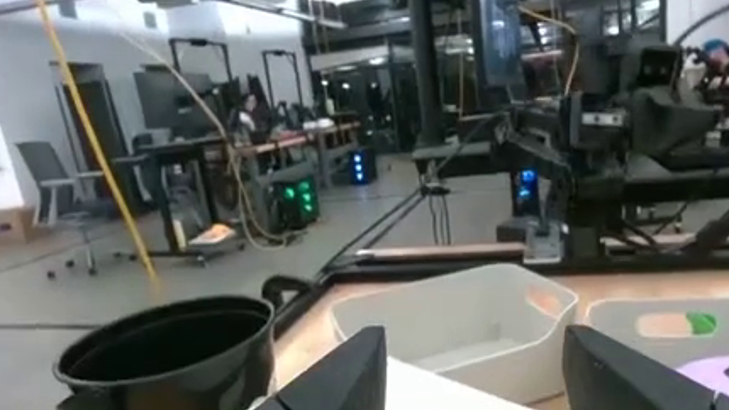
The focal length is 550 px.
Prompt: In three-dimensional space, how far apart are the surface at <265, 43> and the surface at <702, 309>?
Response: Approximately 5699mm.

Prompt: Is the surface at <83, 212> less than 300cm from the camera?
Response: no

